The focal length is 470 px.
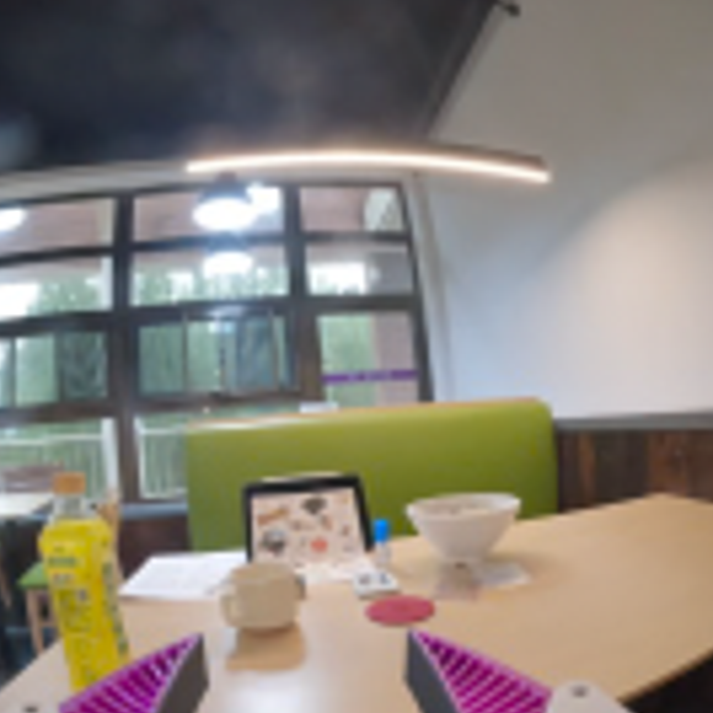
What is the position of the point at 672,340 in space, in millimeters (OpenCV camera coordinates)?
(1115, -123, 1365)

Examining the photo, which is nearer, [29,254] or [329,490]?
[329,490]

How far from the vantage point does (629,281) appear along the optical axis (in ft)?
5.184

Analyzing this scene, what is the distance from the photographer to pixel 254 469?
1490mm

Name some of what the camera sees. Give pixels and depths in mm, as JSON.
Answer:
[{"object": "yellow bottle", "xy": [83, 597], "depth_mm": 317}, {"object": "small cup", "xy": [265, 603], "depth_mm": 487}, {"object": "tablet", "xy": [308, 528], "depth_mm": 889}, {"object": "wooden table", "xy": [640, 581], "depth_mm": 512}, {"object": "white bowl", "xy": [463, 533], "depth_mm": 698}]

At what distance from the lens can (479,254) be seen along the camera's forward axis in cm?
291.1

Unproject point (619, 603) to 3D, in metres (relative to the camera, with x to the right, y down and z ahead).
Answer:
(0.343, 0.283, 0.458)

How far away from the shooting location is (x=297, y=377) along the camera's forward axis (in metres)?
3.491

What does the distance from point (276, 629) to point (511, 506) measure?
18.06 inches

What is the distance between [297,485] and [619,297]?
1483mm

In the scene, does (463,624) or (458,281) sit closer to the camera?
(463,624)

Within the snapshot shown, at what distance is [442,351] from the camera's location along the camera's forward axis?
3.677 meters

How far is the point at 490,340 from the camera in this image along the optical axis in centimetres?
286.1

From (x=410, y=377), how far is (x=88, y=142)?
123.31 inches

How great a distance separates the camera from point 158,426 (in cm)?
316.6

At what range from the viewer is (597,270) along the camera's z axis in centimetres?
178.2

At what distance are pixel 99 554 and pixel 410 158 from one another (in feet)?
4.816

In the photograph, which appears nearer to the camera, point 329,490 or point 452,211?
point 329,490
